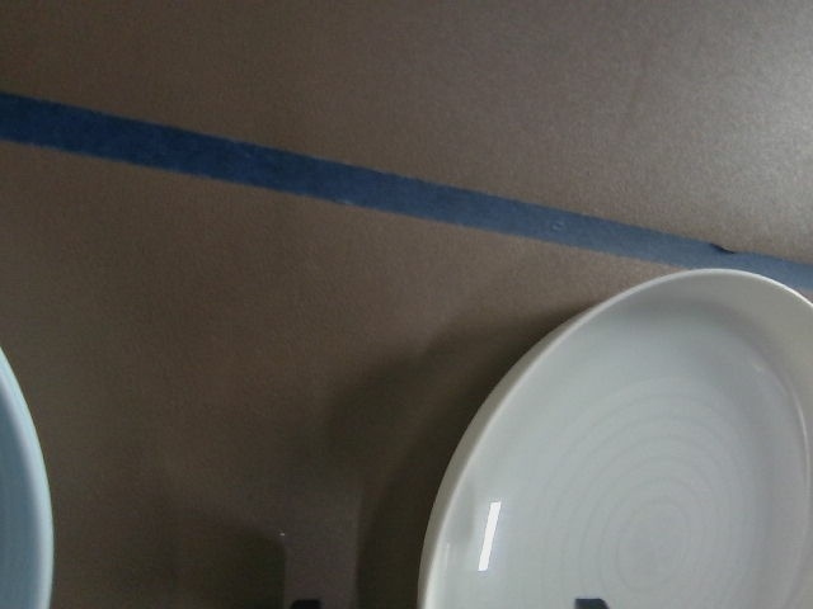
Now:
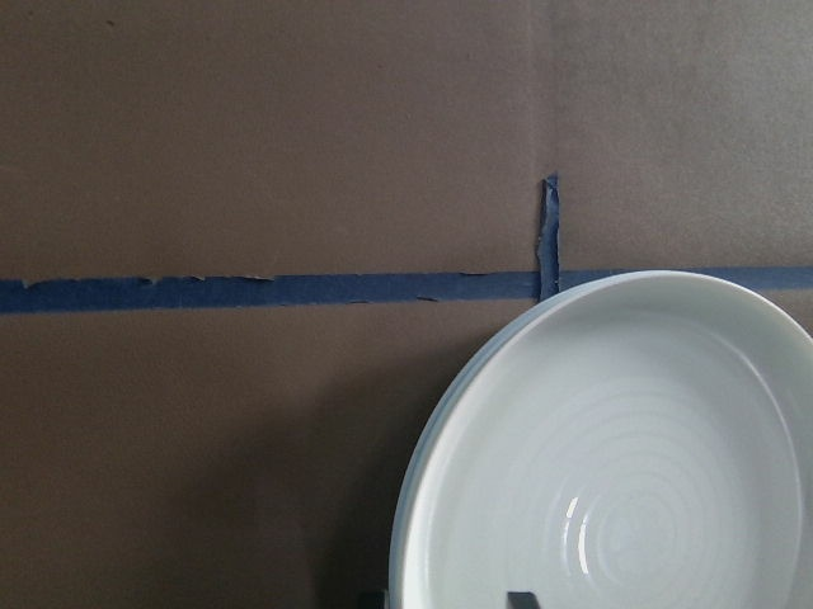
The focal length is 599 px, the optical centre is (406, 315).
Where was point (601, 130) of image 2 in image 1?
out of view
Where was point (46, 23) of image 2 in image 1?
out of view
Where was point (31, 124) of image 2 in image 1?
out of view
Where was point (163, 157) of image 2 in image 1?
out of view
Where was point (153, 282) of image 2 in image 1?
out of view
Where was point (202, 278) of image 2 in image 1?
out of view
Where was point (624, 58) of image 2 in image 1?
out of view
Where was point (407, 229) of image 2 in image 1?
out of view
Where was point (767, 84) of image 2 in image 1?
out of view
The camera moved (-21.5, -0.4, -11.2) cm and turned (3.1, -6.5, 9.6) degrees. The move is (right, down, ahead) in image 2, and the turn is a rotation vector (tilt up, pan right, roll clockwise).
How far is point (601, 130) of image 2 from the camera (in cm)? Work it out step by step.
Match in image 1: out of view, so can't triangulate
Depth by eye ≈ 22.6 cm
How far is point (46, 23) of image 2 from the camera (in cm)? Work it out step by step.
Match in image 1: out of view, so can't triangulate
Depth by eye ≈ 17.4 cm
